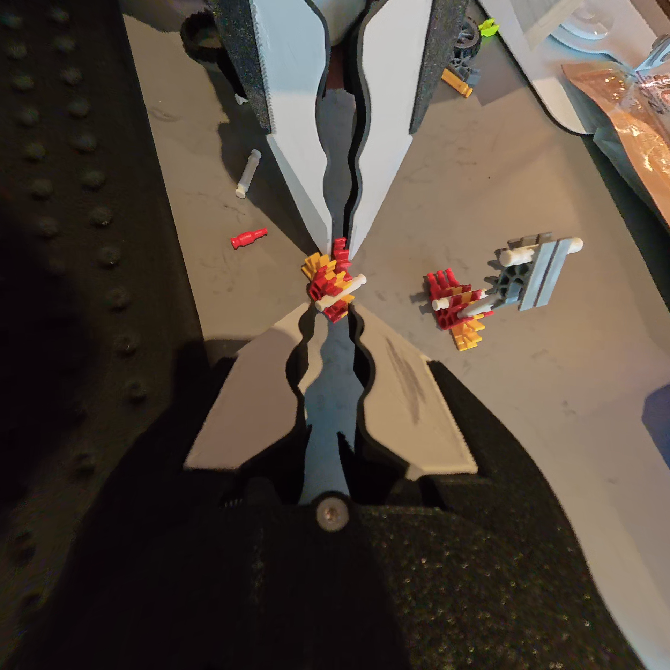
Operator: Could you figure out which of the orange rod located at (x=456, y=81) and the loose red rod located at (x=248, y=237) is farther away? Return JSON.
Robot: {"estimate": "orange rod"}
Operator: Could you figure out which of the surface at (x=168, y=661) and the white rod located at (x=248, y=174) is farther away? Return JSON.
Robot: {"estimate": "white rod located at (x=248, y=174)"}
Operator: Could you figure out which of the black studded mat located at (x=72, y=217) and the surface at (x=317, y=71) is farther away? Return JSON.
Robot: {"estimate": "black studded mat located at (x=72, y=217)"}
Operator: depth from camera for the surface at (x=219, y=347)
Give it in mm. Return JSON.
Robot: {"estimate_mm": 151}
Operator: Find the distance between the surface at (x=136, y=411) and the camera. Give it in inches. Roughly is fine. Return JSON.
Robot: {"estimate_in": 5}
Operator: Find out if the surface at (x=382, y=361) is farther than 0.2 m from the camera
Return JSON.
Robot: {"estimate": false}
